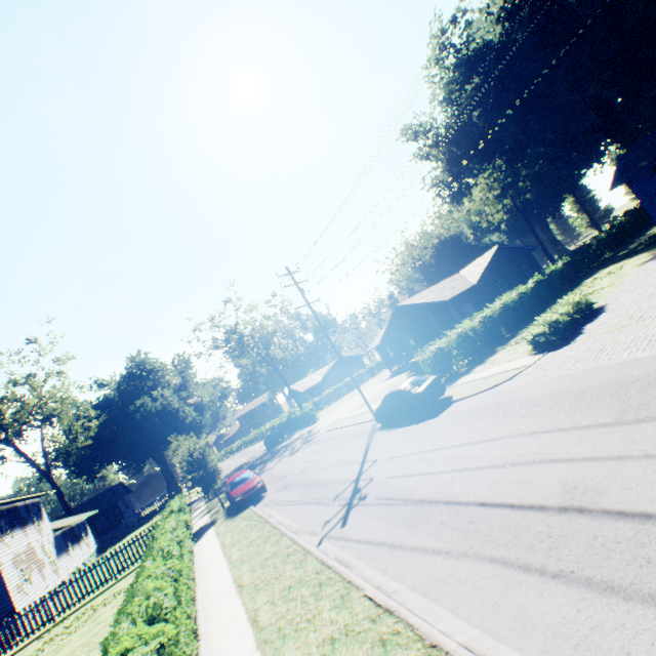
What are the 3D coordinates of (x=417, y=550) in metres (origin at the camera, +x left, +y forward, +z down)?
(-1.78, 6.50, 4.42)

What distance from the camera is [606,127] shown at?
39062mm

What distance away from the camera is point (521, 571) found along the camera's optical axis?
4.75 m

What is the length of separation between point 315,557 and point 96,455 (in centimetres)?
5606

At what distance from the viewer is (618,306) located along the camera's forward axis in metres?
14.6

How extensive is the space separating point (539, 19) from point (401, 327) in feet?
112

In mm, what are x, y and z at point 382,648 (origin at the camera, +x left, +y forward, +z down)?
(-786, 4703, 4593)

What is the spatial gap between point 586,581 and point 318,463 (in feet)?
51.7

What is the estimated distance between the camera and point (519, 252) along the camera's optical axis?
35.1 meters

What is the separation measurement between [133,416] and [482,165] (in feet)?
233

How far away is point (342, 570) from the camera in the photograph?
711 cm

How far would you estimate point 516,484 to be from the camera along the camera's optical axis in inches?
265

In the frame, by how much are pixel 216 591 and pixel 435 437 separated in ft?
27.9

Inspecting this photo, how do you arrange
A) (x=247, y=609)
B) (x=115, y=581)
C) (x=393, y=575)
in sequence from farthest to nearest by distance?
(x=115, y=581), (x=247, y=609), (x=393, y=575)

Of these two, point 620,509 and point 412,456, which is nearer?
point 620,509

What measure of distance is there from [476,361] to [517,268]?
18386mm

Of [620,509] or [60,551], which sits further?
[60,551]

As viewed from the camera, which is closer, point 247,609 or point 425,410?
point 247,609

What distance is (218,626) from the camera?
25.6ft

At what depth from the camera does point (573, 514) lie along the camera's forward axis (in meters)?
5.19

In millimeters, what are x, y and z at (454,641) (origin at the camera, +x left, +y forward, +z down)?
(-1676, 4344, 4147)

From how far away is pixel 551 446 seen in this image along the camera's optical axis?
7.27 m

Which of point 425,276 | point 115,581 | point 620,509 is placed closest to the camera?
point 620,509
